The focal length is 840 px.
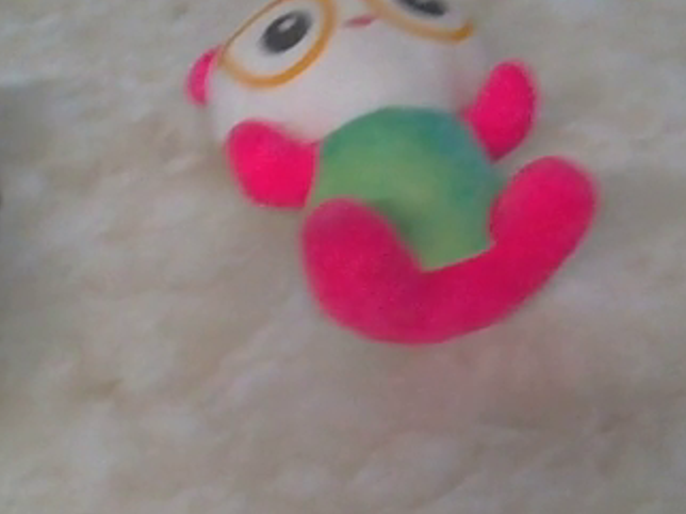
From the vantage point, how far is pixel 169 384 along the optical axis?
344 mm

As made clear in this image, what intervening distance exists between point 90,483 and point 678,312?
241 mm

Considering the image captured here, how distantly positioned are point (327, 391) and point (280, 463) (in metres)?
0.035

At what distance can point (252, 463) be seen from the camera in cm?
31.5

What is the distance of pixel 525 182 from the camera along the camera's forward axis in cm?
29.2

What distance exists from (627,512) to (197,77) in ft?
0.890

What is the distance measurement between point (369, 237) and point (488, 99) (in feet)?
0.346

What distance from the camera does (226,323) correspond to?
36.0 centimetres

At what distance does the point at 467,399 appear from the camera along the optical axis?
32.0 cm

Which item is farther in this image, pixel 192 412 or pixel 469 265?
pixel 192 412

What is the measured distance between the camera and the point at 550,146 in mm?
400

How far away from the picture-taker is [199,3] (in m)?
0.516

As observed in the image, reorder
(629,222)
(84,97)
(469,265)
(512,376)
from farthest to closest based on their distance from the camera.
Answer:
(84,97), (629,222), (512,376), (469,265)

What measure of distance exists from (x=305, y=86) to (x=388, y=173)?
57 mm

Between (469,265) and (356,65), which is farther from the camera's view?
(356,65)

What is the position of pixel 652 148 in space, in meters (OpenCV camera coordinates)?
(0.144, -0.050, 0.391)

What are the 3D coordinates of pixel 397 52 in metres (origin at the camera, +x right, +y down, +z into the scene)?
(0.022, -0.081, 0.342)

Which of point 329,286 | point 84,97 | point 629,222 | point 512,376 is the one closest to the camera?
point 329,286

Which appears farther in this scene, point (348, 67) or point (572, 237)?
point (348, 67)

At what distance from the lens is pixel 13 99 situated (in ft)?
1.580

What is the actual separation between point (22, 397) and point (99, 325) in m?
0.044

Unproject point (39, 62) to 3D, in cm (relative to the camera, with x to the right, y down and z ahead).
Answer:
(-17.8, -11.3, 50.1)

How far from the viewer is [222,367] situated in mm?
345
